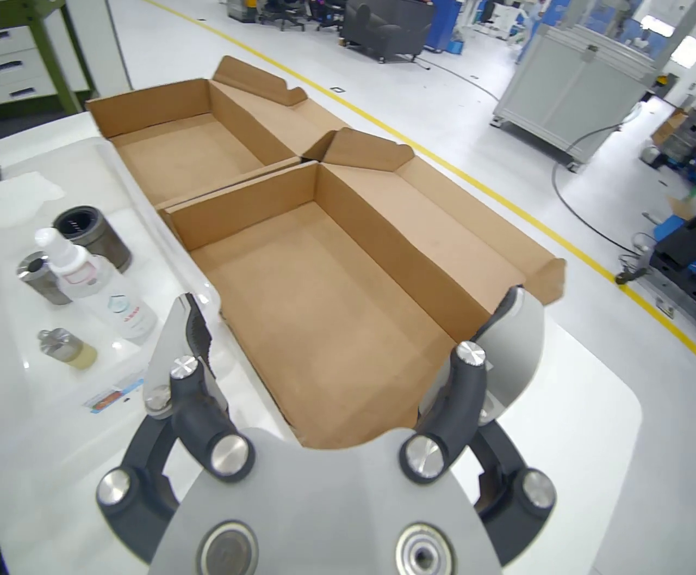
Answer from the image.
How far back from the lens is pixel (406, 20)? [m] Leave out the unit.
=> 2.78
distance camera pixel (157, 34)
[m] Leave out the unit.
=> 2.53
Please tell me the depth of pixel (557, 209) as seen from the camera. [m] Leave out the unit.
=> 1.74
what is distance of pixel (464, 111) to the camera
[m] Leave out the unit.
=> 2.54
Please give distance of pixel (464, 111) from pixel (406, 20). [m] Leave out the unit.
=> 1.37
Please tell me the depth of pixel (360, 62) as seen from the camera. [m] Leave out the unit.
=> 2.90
